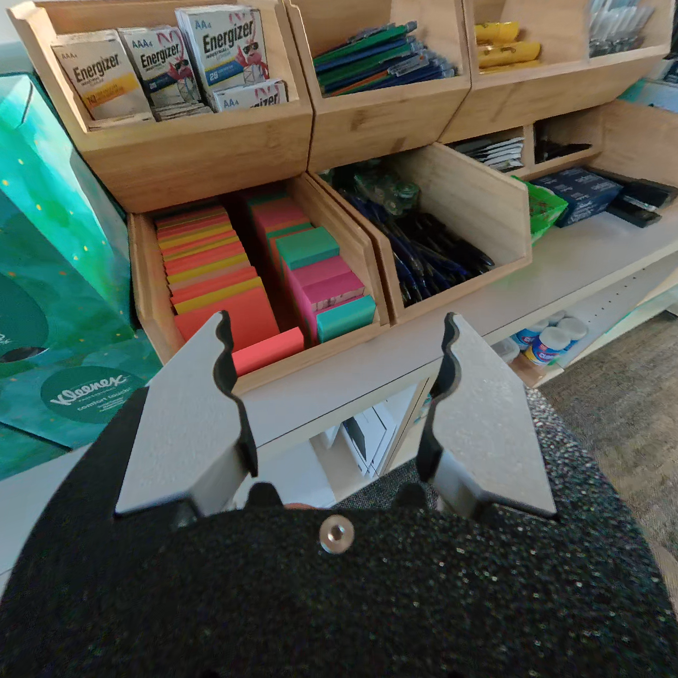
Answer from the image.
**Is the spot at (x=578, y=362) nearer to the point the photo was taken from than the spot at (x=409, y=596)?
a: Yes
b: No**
b

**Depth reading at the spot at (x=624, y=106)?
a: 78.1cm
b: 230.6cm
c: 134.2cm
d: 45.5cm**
d

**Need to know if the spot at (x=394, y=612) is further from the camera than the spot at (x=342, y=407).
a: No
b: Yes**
a

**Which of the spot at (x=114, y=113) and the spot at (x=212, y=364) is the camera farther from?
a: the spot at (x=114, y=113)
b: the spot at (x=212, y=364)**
a

